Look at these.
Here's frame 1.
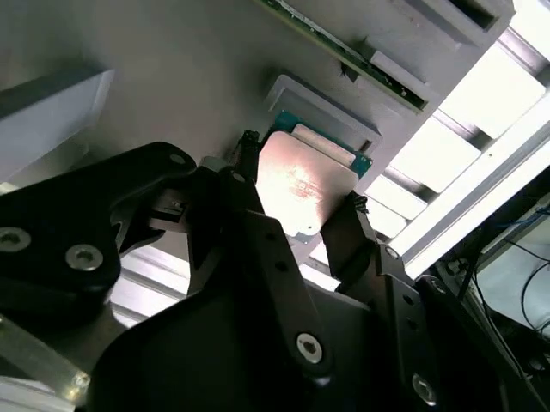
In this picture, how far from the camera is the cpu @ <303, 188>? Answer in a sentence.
The image puts the cpu @ <303, 188> at a depth of 0.145 meters.
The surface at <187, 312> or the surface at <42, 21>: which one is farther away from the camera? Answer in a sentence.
Between the surface at <42, 21> and the surface at <187, 312>, the one that lies farther from the camera is the surface at <42, 21>.
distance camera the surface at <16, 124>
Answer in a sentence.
The depth of the surface at <16, 124> is 0.109 meters.
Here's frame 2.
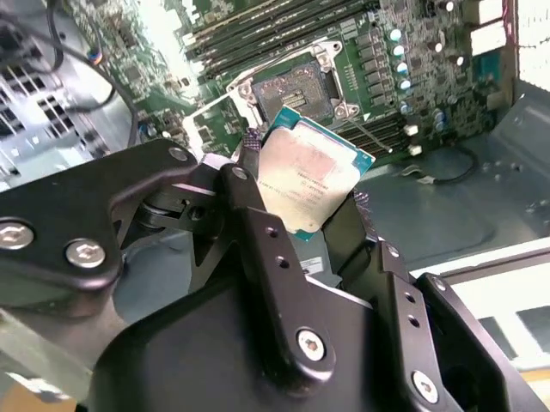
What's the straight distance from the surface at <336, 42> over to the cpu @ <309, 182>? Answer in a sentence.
Measured in 3D, the distance from the surface at <336, 42> to the cpu @ <309, 182> is 0.178 meters.
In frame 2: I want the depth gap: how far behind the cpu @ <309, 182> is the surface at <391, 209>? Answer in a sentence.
The difference in camera distance, the surface at <391, 209> minus the cpu @ <309, 182>, is 0.136 meters.
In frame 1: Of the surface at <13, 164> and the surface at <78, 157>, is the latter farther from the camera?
yes
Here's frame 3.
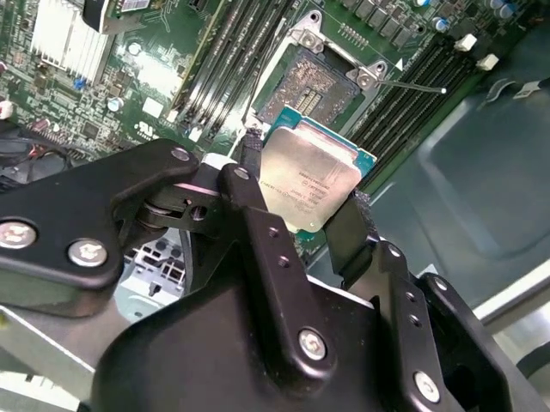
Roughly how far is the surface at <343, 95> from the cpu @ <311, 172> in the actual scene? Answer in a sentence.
The surface at <343, 95> and the cpu @ <311, 172> are 0.124 meters apart.
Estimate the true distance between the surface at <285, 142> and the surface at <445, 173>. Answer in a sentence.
The Euclidean distance from the surface at <285, 142> to the surface at <445, 173> measures 0.141 meters.
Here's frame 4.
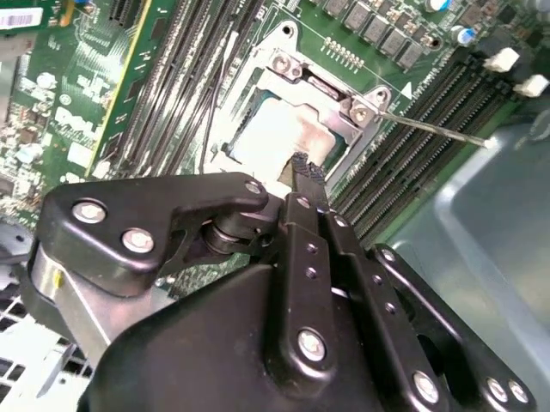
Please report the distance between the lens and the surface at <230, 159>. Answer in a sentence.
The depth of the surface at <230, 159> is 0.185 meters.
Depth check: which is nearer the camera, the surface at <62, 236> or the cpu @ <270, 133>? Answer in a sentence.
Of the two, the surface at <62, 236> and the cpu @ <270, 133>, the one nearest the camera is the surface at <62, 236>.
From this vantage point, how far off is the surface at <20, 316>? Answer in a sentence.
In camera coordinates, the surface at <20, 316> has a depth of 0.242 meters.
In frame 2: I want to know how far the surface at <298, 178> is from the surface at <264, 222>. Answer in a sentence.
The surface at <298, 178> and the surface at <264, 222> are 0.058 meters apart.
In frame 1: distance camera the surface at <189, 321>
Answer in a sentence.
The distance between the lens and the surface at <189, 321> is 0.065 meters.
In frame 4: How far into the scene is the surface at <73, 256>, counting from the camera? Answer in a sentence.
The distance from the camera to the surface at <73, 256> comes out to 0.067 meters.
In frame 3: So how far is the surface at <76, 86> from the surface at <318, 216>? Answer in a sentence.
The estimated distance from the surface at <318, 216> to the surface at <76, 86> is 0.214 meters.
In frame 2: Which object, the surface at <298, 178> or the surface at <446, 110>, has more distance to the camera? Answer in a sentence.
Given the surface at <298, 178> and the surface at <446, 110>, the farther one from the lens is the surface at <446, 110>.
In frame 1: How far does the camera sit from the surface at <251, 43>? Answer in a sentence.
Along the camera's viewing axis, the surface at <251, 43> is 0.151 meters out.
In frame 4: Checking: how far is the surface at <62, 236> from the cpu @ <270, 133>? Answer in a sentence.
The actual distance between the surface at <62, 236> and the cpu @ <270, 133> is close to 0.124 meters.
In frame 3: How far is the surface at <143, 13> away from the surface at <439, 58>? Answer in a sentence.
The Euclidean distance from the surface at <143, 13> to the surface at <439, 58> measures 0.190 meters.
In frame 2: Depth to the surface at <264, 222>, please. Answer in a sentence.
Along the camera's viewing axis, the surface at <264, 222> is 0.089 meters out.
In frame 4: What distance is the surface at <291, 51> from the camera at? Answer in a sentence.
The surface at <291, 51> has a depth from the camera of 0.159 meters.
